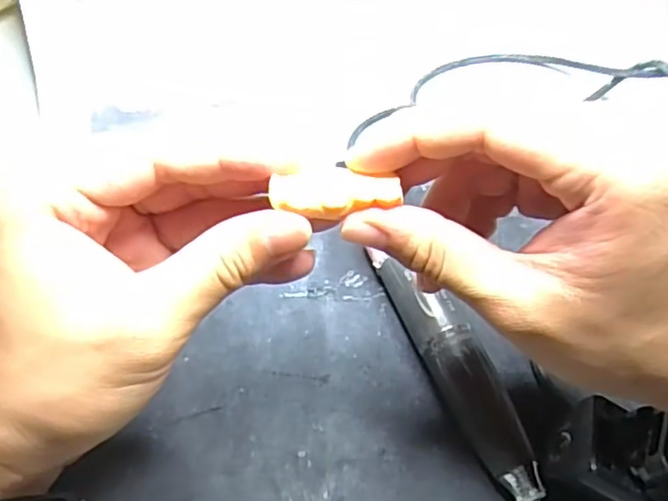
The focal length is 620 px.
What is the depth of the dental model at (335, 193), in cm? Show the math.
Opposite edges: (267, 193), (403, 194)
True size ~ 4.2 cm
Size in pixels = sqrt((403 - 267)**2 + (194 - 193)**2) = 136 px
Distance from the camera = focal length * true size / size in pixels = 620 * 4.2 / 136 = 19.1 cm
